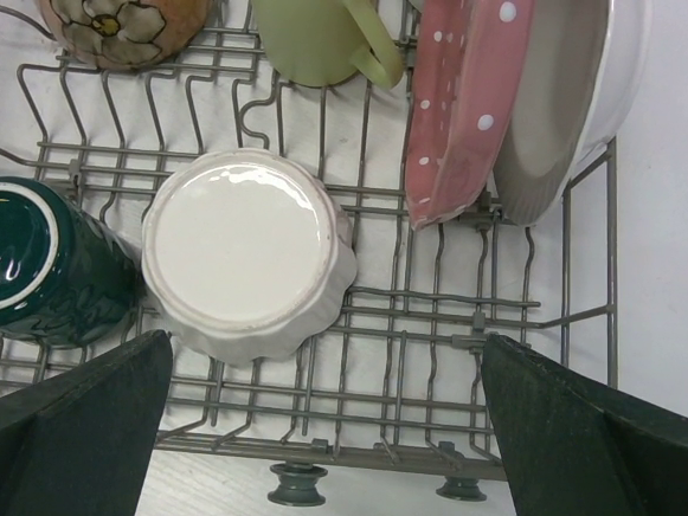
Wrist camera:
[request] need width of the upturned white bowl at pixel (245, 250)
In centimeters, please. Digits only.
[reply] 12.2
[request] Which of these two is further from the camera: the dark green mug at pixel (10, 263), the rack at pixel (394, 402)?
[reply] rack
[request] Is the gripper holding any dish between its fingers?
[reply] No, the gap between the gripper's fingers has no dish held in it.
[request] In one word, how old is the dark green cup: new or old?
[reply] Unknown
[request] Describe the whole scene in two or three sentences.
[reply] A grey wire dish rack sits over a white surface and holds several pieces of crockery, including an upside-down white dish, a dark green cup, a light green mug and a pink piece with white dots. Two dark gripper fingers reach in from the bottom corners of the view.
